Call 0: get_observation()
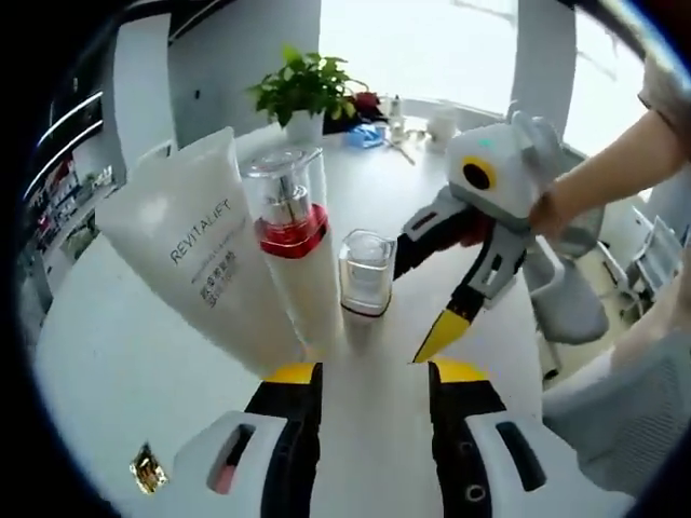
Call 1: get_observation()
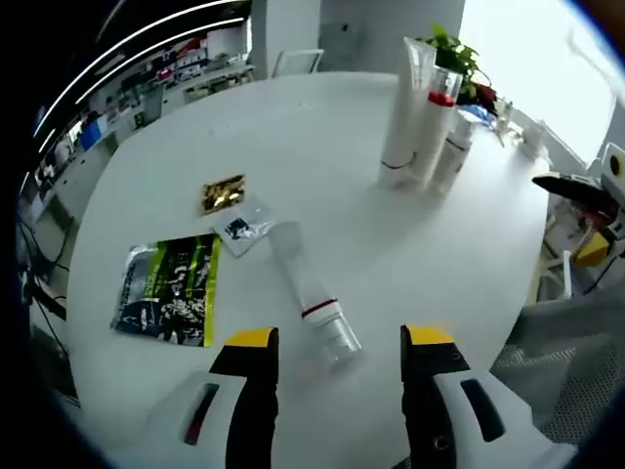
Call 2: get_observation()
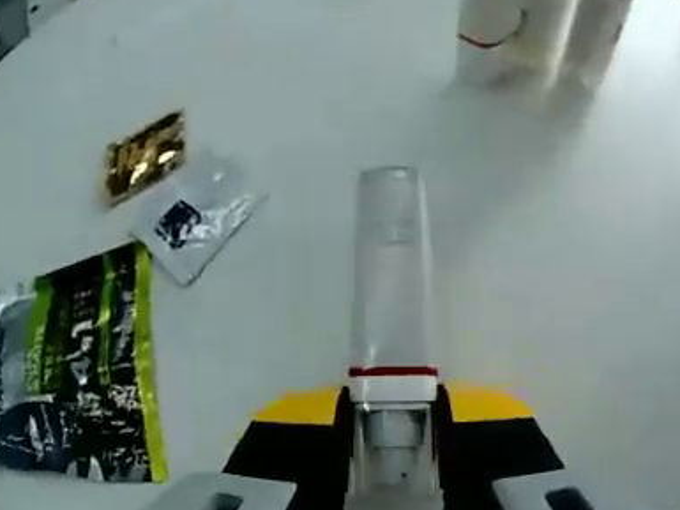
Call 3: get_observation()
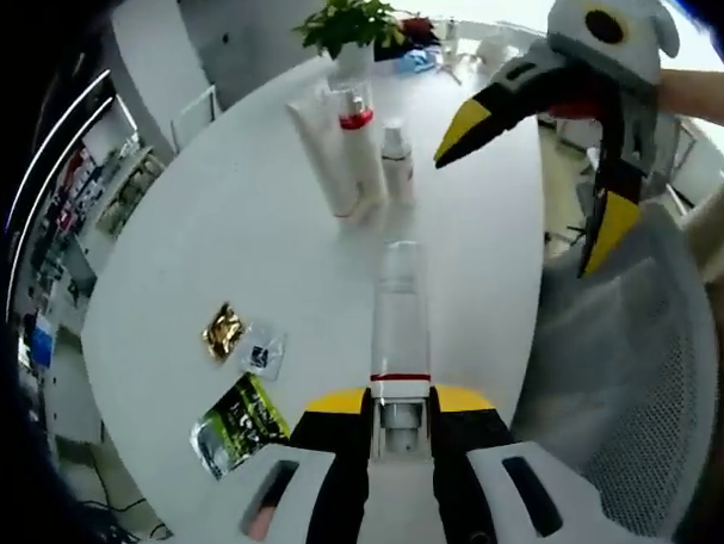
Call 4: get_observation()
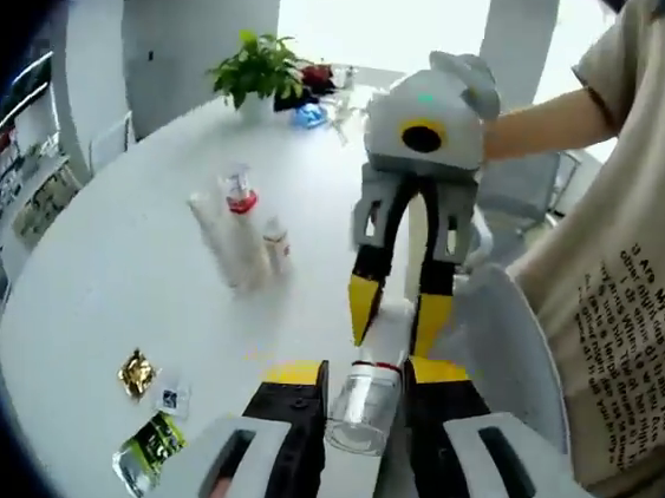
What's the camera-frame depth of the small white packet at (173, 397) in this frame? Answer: about 233 millimeters
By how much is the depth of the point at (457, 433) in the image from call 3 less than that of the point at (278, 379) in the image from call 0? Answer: 25 millimeters
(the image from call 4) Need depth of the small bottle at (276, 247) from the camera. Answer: about 321 millimeters
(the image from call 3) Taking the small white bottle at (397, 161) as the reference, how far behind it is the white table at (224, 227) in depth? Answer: about 141 millimeters
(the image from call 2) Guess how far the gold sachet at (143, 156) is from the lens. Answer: about 212 millimeters
